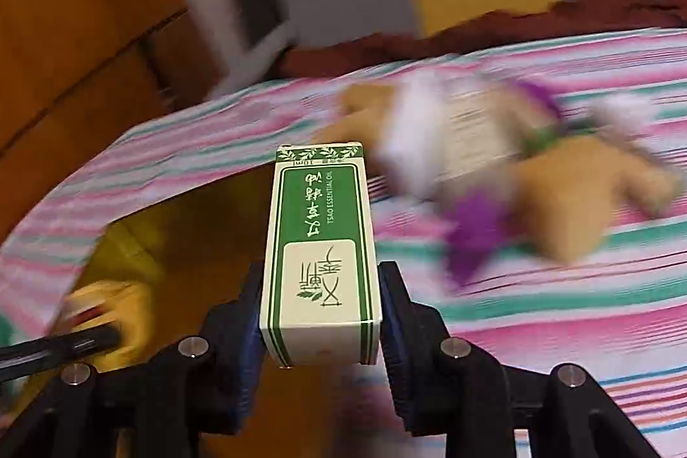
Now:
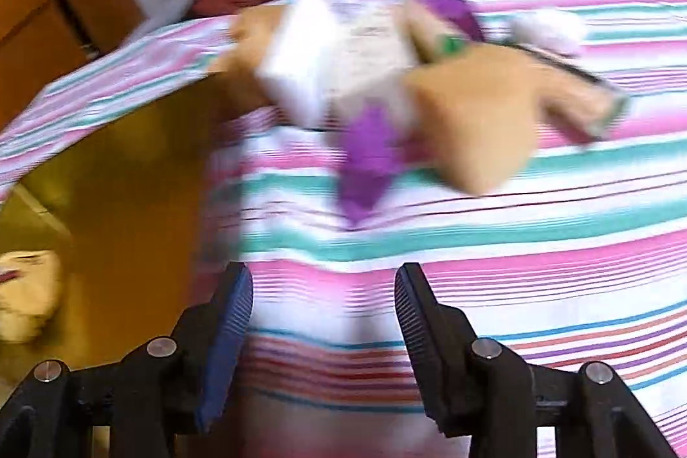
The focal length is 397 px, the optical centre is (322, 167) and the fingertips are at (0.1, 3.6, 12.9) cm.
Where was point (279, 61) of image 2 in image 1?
[395, 142]
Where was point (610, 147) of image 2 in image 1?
[672, 223]
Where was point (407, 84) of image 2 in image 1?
[507, 169]
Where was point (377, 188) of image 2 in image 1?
[480, 260]
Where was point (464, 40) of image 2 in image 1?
[556, 129]
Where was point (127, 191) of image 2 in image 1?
[228, 242]
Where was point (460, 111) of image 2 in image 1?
[551, 195]
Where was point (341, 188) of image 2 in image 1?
[448, 258]
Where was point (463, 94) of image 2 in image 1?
[554, 180]
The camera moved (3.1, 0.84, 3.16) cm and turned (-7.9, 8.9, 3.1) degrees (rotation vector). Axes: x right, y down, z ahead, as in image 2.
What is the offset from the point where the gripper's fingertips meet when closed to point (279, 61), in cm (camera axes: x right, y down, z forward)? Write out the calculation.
In image 1: (395, 142)
Lens distortion: small
Corrected for the turn = (395, 142) rotated by (7.9, -8.9, -3.1) degrees = (330, 85)
Disparity in x = 330 − 279 = 51 px
Pixels from centre = 330 − 322 = 8 px
Depth = (focal length × move right − pixels from centre × move ahead) / disparity = (397 × 3.1 − 8 × 3.16) / 51 = (1230.7 − 25.28) / 51 = 1205.42 / 51 = 23.6 cm
Right of the camera ≈ -2.6 cm
Down from the camera ≈ -6.5 cm
From the fingertips = (right, down, depth) − fingertips = (-2.6, -6.5, 23.6) − (0.1, 3.6, 12.9) = (-2.7, -10.1, 10.7) cm
If I closed now, would that point be between the fingertips? no
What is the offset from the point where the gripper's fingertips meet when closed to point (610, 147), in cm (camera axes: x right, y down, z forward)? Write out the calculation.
In image 1: (672, 223)
Lens distortion: too large to triangulate
Depth by eye ≈ 18.6 cm
Right of the camera ≈ 16.8 cm
Down from the camera ≈ -1.2 cm
From the fingertips = (right, down, depth) − fingertips = (16.8, -1.2, 18.6) − (0.1, 3.6, 12.9) = (16.7, -4.8, 5.7) cm
If I closed now, would that point be between the fingertips? no
